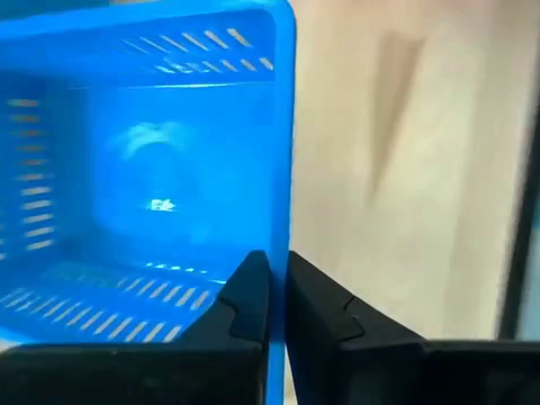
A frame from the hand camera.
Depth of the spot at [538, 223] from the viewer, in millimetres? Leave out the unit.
302

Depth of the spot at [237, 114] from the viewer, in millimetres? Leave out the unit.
162

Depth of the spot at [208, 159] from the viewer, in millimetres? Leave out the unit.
170

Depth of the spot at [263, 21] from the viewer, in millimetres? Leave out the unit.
98

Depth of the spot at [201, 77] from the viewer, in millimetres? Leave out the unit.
158

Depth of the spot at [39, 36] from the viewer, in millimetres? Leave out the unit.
117

